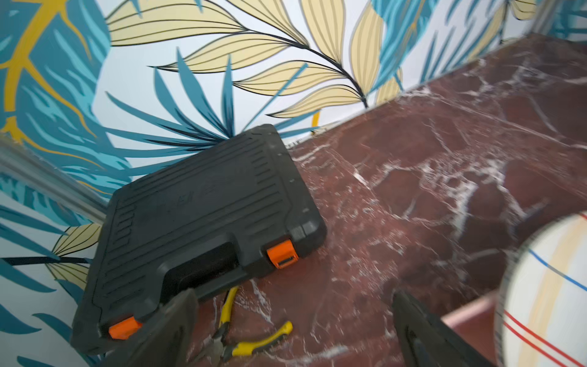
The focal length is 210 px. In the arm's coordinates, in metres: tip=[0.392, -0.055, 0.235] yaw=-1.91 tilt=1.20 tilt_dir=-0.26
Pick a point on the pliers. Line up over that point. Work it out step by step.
Pliers: at (246, 349)
Going straight down, the gripper lands at: (328, 348)
Error right in the picture ≈ -0.105 m
Error up in the picture ≈ 0.000 m
Picture right, in the arm's axes = (cos(yaw), sin(yaw)) = (cos(-1.91), sin(-1.91)) = (-0.333, -0.943)
Picture up, in the arm's axes = (-sin(yaw), cos(yaw)) = (0.943, -0.333)
Move = error right × picture right + error up × picture up = -0.105 × (-0.333, -0.943) + 0.000 × (0.943, -0.333) = (0.035, 0.099) m
New position = tip + move = (0.392, -0.055) + (0.035, 0.099) = (0.427, 0.044) m
Length of the move = √(0.035² + 0.099²) = 0.105 m
Lined up before the move (within 0.02 m)? 0.105 ≥ 0.02, so no
